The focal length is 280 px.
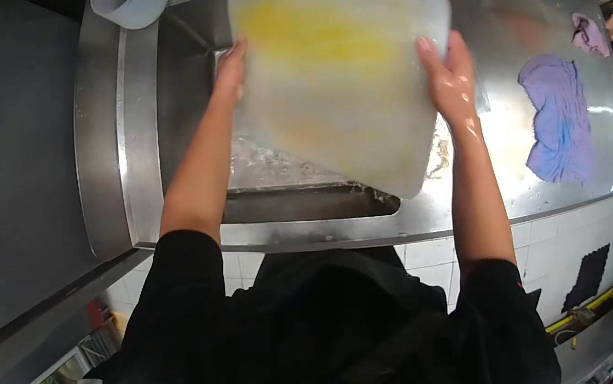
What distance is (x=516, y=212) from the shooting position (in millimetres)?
545

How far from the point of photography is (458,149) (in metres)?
0.330

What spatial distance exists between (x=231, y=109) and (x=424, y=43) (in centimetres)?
33.2

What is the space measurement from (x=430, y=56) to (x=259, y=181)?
716 mm

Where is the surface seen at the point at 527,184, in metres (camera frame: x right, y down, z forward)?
(0.542, -0.002, 0.537)

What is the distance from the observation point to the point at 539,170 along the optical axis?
1.712 ft

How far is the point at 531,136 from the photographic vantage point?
51.8 centimetres

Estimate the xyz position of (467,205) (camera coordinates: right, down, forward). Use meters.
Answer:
(0.219, 0.023, 0.342)

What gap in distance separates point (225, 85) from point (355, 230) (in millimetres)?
374

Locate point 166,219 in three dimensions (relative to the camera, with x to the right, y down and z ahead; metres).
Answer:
(-0.189, 0.041, 0.351)

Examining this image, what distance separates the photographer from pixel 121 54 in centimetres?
51.8

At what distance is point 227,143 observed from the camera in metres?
0.455

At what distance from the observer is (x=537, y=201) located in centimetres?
53.8

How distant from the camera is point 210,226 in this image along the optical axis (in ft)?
1.208

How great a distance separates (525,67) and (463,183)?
446mm

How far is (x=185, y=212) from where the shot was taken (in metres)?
0.353
